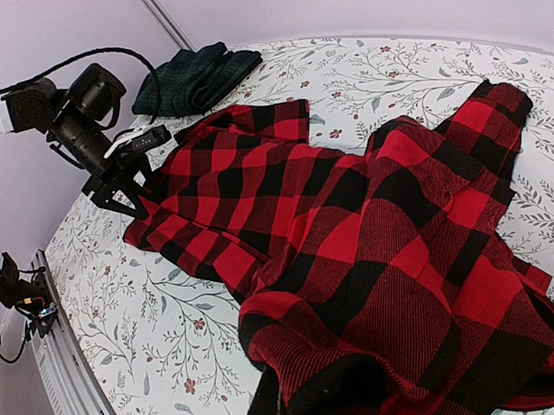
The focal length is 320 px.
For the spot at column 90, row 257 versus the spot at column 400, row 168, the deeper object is the spot at column 90, row 257.
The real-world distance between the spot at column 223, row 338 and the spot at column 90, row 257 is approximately 37.4cm.
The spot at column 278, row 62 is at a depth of 56.5cm.
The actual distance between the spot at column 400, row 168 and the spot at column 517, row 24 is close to 38.7cm.
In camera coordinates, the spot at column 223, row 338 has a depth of 31.5cm.
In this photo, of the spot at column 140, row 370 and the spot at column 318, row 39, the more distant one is the spot at column 318, row 39.
